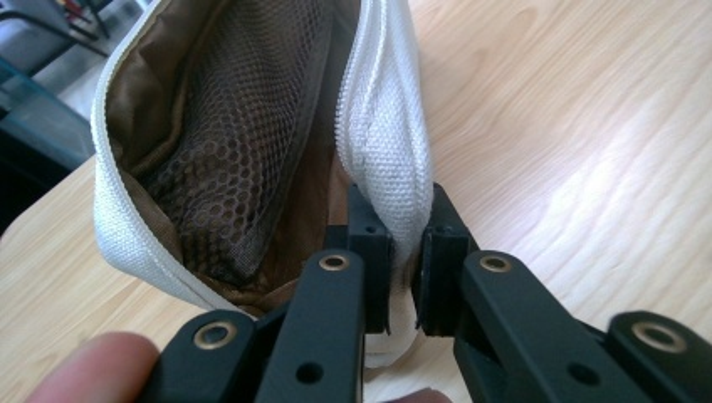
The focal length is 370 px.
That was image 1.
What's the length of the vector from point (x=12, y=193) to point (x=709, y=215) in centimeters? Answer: about 128.7 cm
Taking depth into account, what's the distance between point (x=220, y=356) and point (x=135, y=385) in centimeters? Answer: about 1.2 cm
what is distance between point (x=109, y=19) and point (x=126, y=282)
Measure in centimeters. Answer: about 326.3 cm
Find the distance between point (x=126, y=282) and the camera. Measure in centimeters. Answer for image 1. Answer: about 23.6 cm
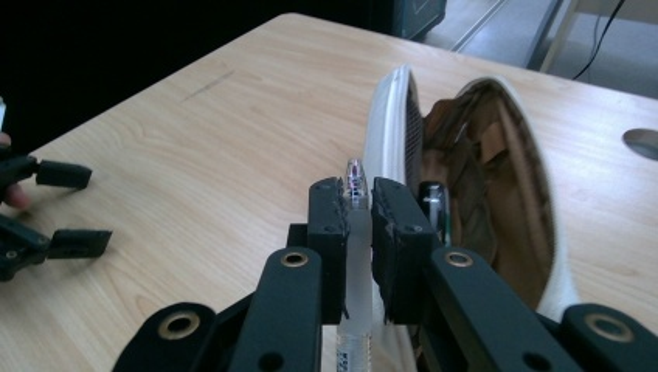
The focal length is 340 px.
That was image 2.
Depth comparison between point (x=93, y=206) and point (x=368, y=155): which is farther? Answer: point (x=93, y=206)
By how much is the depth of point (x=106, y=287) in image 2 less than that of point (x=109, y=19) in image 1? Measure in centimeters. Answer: 240.2 cm
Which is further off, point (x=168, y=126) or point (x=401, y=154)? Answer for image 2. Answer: point (x=168, y=126)
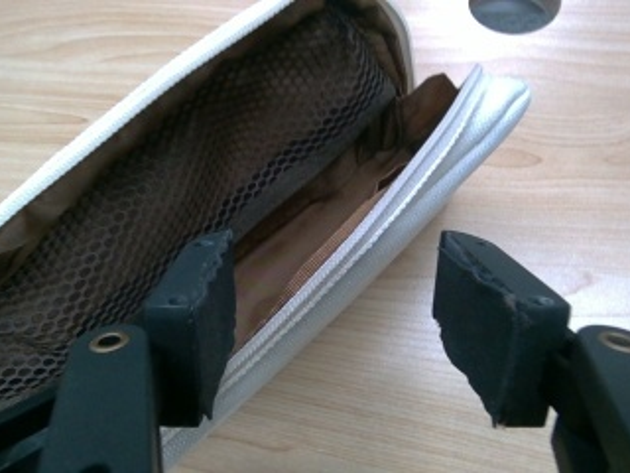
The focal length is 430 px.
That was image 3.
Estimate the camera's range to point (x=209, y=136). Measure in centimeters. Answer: about 14.7 cm
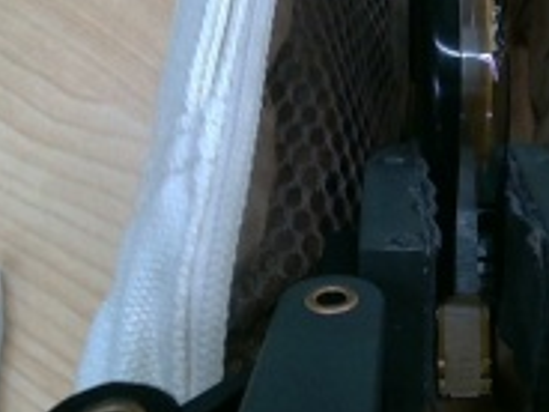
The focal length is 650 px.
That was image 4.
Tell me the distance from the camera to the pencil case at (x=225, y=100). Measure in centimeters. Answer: about 7.9 cm
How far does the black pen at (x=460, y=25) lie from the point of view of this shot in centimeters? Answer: about 8.5 cm
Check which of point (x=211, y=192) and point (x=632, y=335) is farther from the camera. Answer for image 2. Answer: point (x=211, y=192)
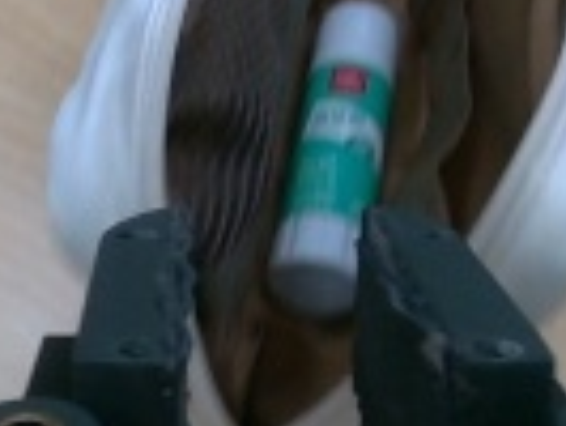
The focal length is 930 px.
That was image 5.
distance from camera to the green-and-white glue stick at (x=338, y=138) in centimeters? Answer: about 23.9 cm
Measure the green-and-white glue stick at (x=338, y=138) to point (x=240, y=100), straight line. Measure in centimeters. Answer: about 6.1 cm
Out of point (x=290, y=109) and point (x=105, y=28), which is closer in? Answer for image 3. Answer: point (x=290, y=109)
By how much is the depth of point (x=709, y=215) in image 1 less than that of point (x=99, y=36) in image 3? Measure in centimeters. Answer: 15.4 cm
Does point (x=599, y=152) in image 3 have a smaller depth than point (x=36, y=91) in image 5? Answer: yes
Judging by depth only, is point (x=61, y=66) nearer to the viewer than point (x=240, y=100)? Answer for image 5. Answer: no
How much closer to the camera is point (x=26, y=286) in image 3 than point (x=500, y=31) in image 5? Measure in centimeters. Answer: 7.6 cm
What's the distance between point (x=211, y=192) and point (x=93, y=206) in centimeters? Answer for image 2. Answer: about 11.5 cm
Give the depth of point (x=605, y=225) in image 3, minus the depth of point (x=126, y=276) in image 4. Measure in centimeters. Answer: 12.3 cm
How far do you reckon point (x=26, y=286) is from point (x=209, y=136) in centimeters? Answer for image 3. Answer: about 7.4 cm
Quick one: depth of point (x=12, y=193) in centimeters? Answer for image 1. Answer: about 92.9 cm
